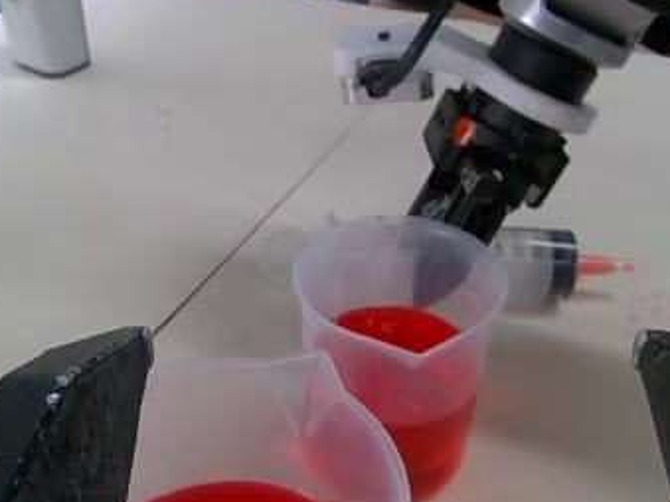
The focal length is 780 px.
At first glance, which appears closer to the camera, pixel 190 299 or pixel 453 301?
pixel 453 301

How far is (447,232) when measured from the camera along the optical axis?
1.024ft

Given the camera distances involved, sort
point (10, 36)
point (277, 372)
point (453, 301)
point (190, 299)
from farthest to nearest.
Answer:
1. point (10, 36)
2. point (190, 299)
3. point (453, 301)
4. point (277, 372)

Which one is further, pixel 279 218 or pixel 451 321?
pixel 279 218

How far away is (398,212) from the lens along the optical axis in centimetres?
47.8

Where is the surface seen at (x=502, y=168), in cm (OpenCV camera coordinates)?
(7.4, -3.6, 35.1)

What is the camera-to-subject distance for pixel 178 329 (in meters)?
0.388

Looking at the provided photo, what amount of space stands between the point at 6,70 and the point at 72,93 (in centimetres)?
7.9

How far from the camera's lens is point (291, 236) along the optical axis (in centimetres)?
45.5

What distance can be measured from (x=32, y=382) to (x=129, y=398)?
20 millimetres

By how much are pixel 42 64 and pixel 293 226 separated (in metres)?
0.296

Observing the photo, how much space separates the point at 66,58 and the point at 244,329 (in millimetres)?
351

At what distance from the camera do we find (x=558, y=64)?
32.9 centimetres

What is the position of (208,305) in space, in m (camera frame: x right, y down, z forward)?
(-0.066, 0.029, 0.403)

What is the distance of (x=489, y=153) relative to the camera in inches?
13.71

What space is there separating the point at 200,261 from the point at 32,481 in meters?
0.373

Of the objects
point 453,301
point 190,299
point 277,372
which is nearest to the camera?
point 277,372

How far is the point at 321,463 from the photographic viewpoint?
232 mm

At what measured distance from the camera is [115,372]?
0.089 m

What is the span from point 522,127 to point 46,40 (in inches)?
16.68

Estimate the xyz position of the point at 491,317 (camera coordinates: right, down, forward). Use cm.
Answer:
(5.5, 2.4, 28.0)

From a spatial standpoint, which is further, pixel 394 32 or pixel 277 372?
pixel 394 32

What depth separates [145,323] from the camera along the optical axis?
1.285ft
